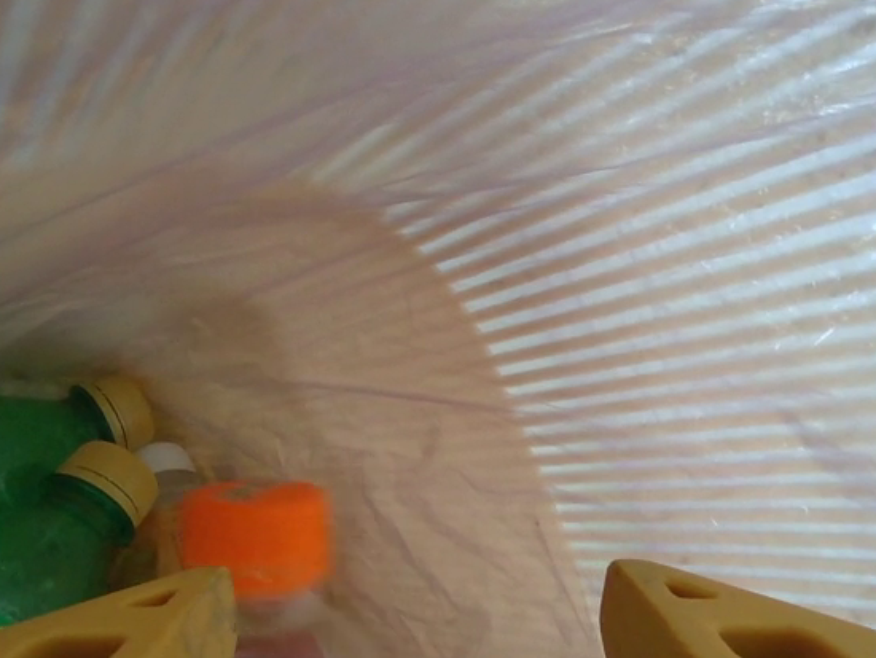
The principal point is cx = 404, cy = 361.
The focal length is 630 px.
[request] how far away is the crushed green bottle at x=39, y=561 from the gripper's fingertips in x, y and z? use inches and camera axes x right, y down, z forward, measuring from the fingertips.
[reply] (-4.1, 0.8, 3.2)
